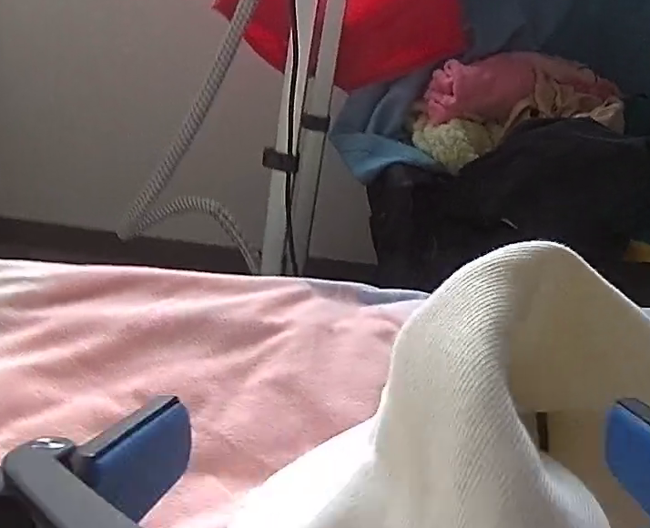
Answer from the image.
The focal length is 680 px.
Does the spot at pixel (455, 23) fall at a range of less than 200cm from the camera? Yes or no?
yes

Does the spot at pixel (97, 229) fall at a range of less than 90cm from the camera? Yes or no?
no

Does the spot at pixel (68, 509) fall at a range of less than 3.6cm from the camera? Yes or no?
no

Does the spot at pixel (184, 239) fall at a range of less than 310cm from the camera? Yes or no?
yes

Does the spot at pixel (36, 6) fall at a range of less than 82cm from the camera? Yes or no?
no

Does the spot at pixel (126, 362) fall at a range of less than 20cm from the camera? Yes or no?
no

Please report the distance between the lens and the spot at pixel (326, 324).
That's 39.1cm.

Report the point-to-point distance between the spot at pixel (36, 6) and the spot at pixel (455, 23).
Around 91.4cm.

